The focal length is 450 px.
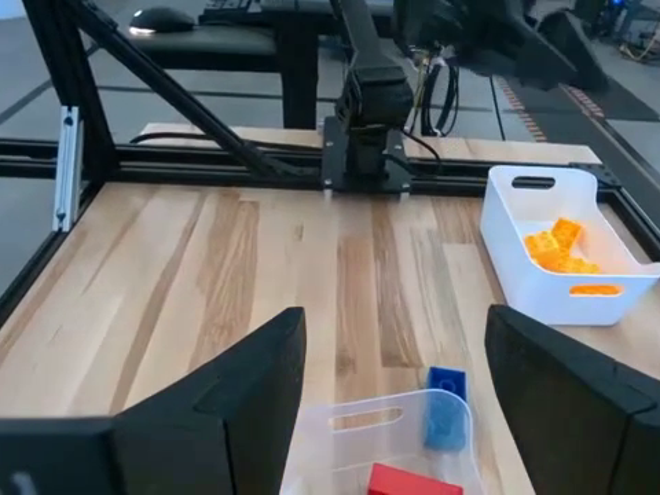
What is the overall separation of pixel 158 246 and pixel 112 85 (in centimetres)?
278.7

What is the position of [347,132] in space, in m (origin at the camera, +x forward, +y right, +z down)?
(0.583, 0.023, -0.150)

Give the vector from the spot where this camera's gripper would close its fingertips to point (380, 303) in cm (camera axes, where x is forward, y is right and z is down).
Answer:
(37.0, 3.8, 4.1)

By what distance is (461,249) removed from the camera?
1.806 ft

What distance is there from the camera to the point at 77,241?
1.756 ft

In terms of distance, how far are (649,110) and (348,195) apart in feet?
12.415

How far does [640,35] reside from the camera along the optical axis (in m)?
4.305

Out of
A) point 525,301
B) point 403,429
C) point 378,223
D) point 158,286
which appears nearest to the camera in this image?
point 403,429

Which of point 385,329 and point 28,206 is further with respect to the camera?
point 28,206

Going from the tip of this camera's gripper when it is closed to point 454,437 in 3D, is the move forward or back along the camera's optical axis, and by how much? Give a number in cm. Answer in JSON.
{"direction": "forward", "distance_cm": 22.9}

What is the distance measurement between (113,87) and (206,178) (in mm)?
2672

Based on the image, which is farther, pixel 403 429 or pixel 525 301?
pixel 525 301

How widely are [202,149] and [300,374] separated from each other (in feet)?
2.059

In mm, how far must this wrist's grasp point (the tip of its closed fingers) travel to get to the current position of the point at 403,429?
296

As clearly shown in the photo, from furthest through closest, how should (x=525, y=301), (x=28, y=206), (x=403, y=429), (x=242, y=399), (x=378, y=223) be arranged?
(x=28, y=206) > (x=378, y=223) > (x=525, y=301) > (x=403, y=429) > (x=242, y=399)

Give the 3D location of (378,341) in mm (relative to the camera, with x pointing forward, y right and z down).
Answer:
(440, 49, 94)

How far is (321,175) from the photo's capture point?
63.1 centimetres

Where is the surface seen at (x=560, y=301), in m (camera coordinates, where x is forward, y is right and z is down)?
(0.429, 0.230, 0.054)

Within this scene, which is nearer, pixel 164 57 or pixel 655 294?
pixel 655 294

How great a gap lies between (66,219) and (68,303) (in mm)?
133

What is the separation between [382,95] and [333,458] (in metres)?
0.404

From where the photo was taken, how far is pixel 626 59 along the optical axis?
423.7cm

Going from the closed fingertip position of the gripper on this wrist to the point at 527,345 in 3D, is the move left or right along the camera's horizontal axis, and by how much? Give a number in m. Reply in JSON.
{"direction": "right", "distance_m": 0.020}

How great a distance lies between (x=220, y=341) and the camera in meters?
0.435

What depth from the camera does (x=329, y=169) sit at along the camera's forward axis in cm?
62.8

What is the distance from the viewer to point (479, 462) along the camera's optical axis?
352 mm

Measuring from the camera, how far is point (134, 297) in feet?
1.555
